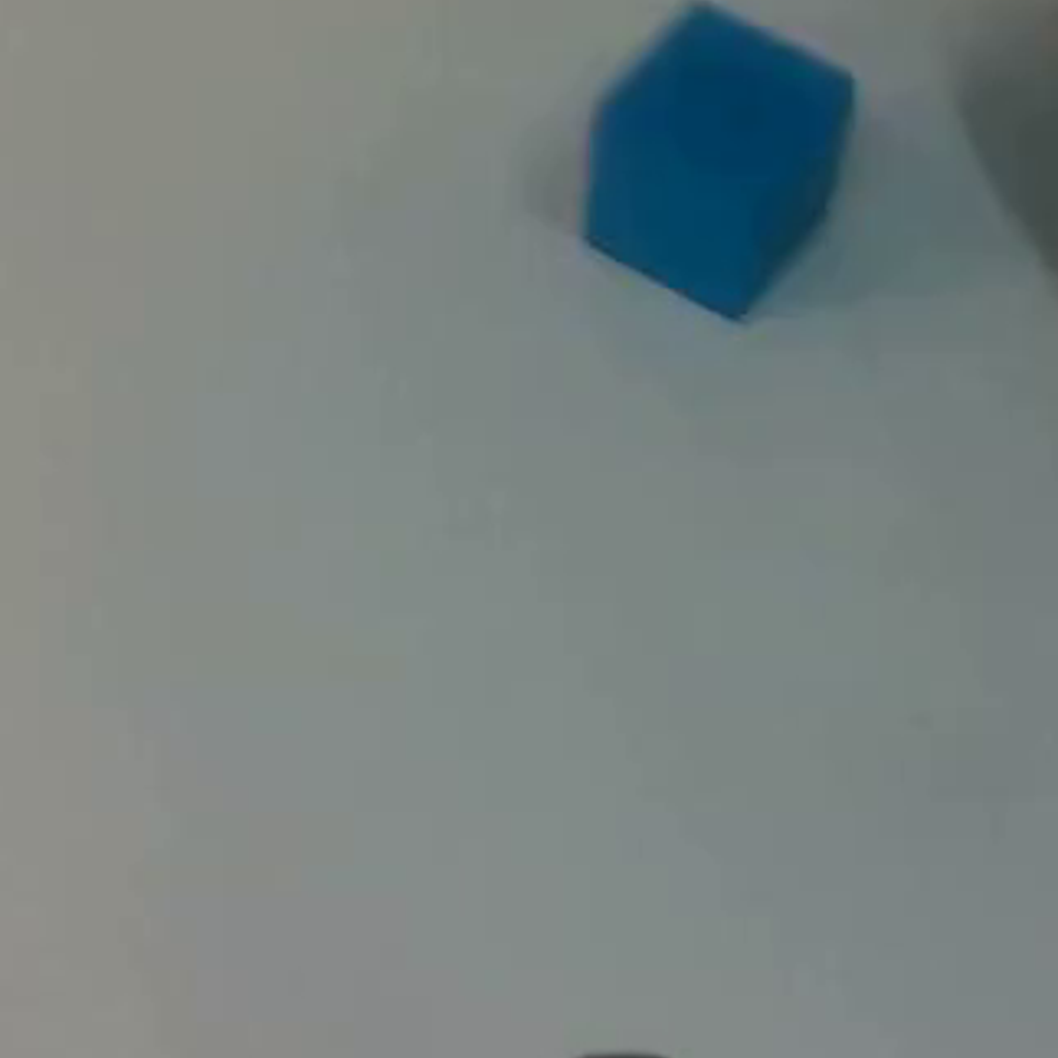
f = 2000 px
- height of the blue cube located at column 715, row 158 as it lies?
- It's 1.9in tall.
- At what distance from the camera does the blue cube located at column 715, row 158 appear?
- Depth: 19.0in.
